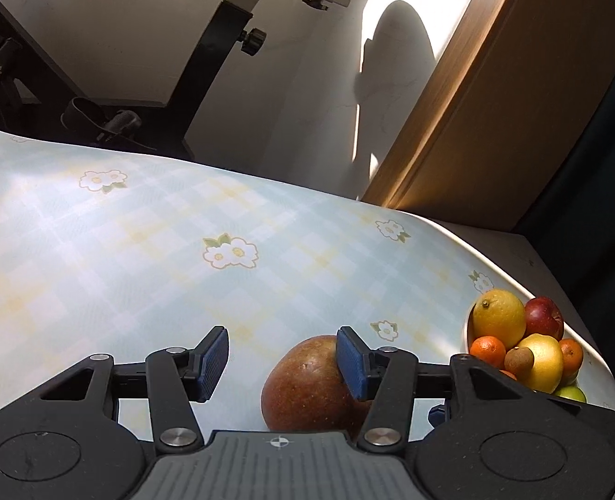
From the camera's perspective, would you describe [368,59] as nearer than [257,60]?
Yes

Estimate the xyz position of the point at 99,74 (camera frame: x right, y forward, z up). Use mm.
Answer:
(-522, 683, 456)

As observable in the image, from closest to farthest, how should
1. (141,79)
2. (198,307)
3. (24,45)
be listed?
(198,307)
(24,45)
(141,79)

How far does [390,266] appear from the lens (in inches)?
13.13

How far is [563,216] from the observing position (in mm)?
530

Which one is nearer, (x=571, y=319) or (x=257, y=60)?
(x=571, y=319)

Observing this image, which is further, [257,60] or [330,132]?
[257,60]

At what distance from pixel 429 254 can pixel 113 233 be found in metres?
0.322

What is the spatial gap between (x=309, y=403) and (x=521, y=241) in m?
0.603

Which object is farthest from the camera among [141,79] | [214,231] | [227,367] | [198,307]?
[141,79]

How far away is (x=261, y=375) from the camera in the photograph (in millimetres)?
200

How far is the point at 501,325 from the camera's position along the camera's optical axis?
26.3 centimetres

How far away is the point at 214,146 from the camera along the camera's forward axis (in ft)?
3.042

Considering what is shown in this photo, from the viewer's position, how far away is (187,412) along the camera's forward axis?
6.6 centimetres

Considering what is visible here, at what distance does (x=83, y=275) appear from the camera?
7.59 inches

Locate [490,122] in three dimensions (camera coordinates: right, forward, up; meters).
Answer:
(0.245, 0.389, 0.168)

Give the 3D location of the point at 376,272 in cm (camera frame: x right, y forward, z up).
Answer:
(6.4, 31.8, -2.1)

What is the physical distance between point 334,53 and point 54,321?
71.3cm

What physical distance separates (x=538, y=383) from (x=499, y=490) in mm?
267

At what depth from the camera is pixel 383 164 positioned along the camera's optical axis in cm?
48.0

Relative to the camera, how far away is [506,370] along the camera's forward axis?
0.235m

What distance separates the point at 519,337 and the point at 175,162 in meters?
0.374

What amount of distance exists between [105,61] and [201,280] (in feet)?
2.596
